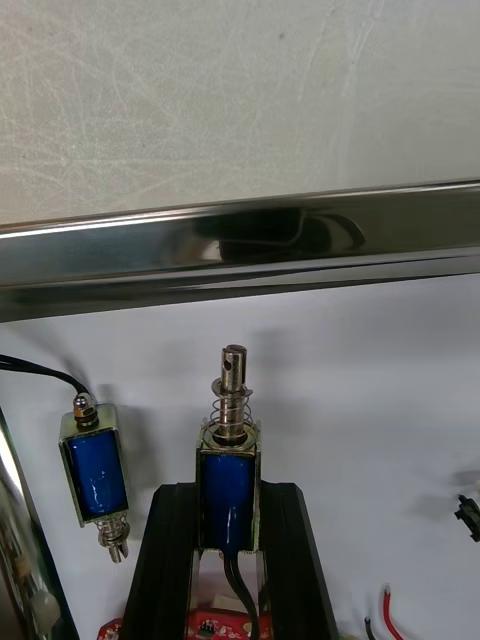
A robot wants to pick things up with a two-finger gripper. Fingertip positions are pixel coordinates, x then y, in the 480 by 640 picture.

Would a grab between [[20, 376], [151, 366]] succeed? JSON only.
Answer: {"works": false, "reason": "slips"}

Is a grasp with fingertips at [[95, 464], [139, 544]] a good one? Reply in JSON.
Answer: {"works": false, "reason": "finger_hits_object"}

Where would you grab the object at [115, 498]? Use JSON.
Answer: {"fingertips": [[54, 480], [175, 467]]}

